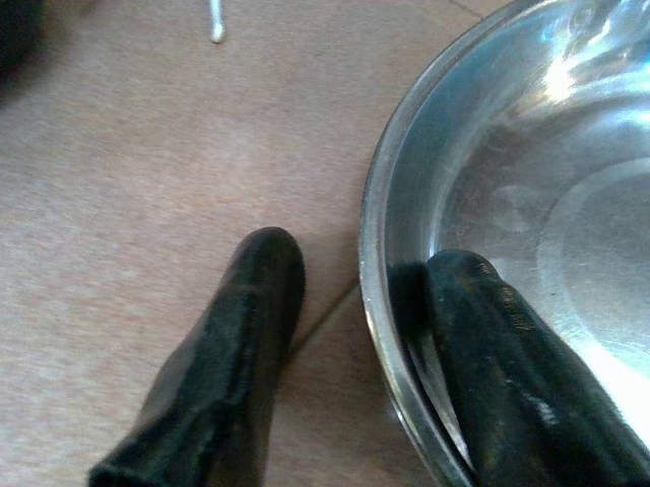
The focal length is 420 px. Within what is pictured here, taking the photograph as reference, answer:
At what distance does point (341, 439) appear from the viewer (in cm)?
9.0

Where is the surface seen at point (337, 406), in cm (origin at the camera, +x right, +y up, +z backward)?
(0.2, -3.8, -9.3)

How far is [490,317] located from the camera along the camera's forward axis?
0.223 ft

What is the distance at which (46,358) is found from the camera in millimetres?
92

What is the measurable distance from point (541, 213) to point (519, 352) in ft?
0.233

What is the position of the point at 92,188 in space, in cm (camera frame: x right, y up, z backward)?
(-6.6, 1.5, -11.3)

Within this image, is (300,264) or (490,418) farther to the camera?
(300,264)

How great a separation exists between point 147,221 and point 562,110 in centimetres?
13.1

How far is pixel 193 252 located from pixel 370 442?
0.212ft

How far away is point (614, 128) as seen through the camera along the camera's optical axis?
129 mm

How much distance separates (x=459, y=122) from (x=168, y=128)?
8.9 cm

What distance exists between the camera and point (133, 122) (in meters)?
0.126

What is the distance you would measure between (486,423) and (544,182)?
0.087 m

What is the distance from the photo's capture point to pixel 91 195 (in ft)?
0.369

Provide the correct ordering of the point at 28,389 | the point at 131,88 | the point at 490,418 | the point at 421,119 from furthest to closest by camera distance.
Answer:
the point at 131,88 > the point at 421,119 > the point at 28,389 > the point at 490,418

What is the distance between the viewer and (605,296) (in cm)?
10.7

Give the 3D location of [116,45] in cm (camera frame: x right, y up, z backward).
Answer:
(-7.4, 6.8, -14.0)

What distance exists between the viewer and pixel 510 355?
61 mm

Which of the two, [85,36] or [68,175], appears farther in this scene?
[85,36]

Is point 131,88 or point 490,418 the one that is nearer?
point 490,418

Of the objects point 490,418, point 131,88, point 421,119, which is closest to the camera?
point 490,418

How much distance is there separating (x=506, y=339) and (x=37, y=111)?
0.461 feet

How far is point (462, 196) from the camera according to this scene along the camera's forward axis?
0.118 m
